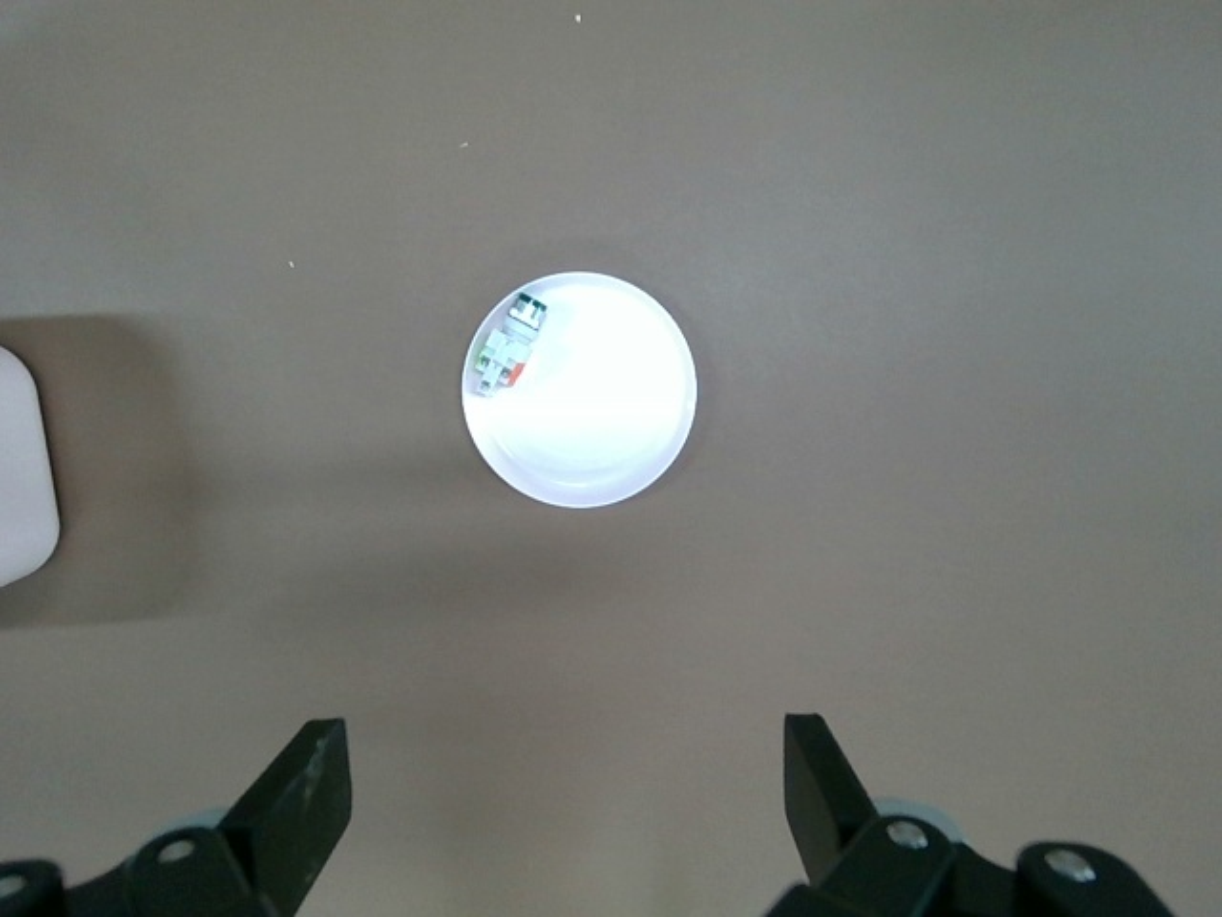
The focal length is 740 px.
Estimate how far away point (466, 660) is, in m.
0.628
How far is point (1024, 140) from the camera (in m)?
0.563
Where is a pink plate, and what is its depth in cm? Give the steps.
Position in the image: (611, 447)
Edge pixels: (495, 306), (664, 475)
Apparent size = sqrt((664 - 495)^2 + (475 - 306)^2) = 239 px
Physical size: about 18.6 cm
Distance = focal length * physical size / apparent size = 740 * 18.6 / 239 = 57.6 cm
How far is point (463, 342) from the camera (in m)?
0.592
